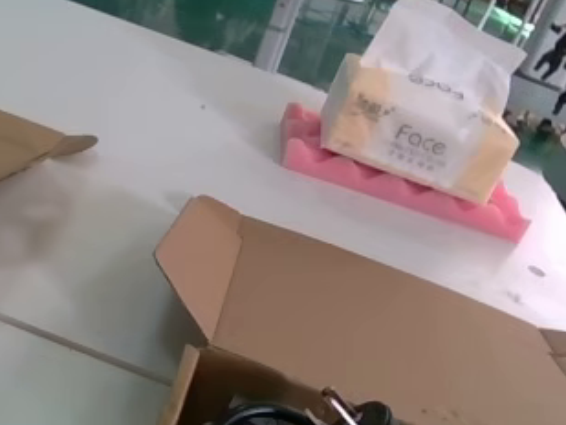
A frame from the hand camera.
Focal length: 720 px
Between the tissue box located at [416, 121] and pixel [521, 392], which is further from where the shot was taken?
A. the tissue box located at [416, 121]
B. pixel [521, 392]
A.
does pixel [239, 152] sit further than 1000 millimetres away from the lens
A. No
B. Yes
A.
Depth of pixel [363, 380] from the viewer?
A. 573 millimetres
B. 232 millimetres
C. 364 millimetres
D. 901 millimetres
C.
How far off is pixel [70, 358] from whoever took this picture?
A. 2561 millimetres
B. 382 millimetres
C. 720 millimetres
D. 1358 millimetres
B.
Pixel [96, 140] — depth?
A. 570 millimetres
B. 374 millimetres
A.
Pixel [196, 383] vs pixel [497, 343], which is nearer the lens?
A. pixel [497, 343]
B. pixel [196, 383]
B.
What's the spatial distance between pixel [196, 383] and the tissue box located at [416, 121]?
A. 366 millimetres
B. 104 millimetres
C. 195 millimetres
A.
